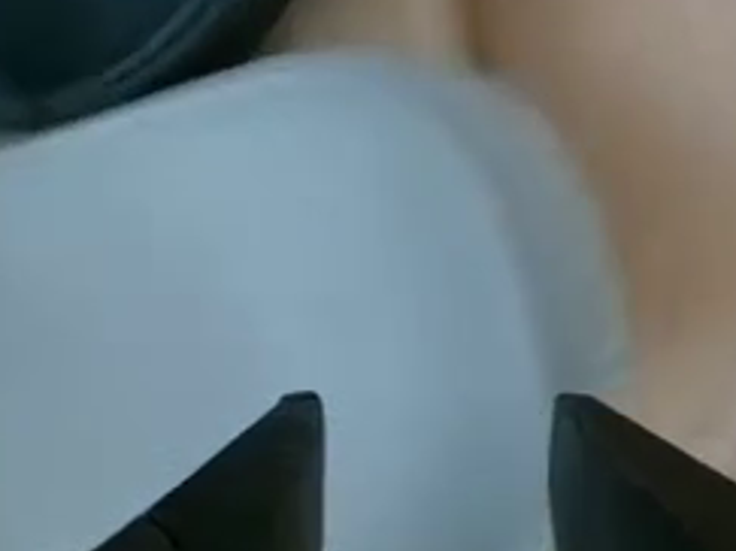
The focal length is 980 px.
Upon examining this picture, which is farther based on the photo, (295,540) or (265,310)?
(265,310)

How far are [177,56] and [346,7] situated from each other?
0.088ft

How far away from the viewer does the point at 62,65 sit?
0.469 ft

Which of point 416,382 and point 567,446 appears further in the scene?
point 416,382

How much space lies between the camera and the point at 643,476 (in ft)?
0.27

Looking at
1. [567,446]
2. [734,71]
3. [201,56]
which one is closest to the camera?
[567,446]

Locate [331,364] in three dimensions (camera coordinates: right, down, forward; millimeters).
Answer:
(-5, 12, 131)

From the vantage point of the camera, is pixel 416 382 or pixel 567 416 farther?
pixel 416 382

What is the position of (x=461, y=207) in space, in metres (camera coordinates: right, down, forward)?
(0.011, -0.008, 0.118)

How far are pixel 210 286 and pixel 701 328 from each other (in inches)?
3.48

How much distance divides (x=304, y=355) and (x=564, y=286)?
0.120 feet

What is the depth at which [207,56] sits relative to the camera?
142 mm

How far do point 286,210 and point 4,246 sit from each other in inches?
2.05

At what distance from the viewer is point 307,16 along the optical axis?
148mm

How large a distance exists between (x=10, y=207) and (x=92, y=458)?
41 millimetres

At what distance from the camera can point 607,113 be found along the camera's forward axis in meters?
0.17

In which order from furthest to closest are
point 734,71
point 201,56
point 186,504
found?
point 734,71 > point 201,56 > point 186,504

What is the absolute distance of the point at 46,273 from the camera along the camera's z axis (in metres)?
0.15

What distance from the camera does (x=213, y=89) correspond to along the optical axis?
13.3 centimetres

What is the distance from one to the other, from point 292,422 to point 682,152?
4.11 inches

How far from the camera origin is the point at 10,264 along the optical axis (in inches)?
6.01

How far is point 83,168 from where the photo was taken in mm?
145

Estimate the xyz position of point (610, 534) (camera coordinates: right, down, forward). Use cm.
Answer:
(2.1, 2.3, 8.6)
